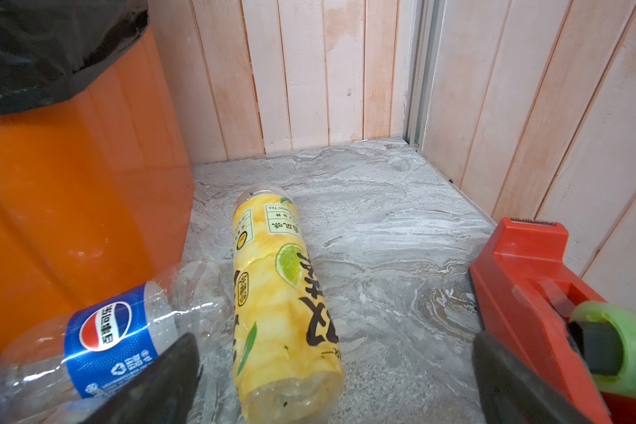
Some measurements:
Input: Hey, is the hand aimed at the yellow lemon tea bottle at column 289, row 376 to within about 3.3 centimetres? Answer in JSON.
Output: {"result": false}
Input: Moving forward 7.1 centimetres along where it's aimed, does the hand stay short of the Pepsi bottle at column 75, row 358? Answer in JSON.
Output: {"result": false}
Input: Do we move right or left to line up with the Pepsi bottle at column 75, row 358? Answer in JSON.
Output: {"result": "left"}
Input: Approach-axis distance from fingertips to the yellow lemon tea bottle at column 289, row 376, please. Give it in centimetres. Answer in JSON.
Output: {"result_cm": 2}
